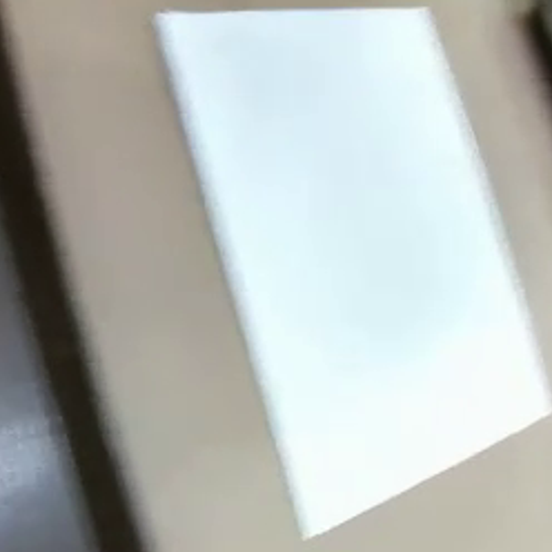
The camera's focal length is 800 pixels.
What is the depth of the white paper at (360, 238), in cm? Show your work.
Real span ≈ 29.7 cm
Opposite edges: (294, 11), (429, 475)
Span in the image = √((429 − 294)² + (475 − 11)²) = 483 px
Depth = focal length × real span ÷ span in the image = 800 × 29.7 ÷ 483 = 49.2 cm
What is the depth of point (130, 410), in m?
0.377
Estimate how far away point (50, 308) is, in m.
0.345
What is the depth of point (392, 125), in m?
0.488
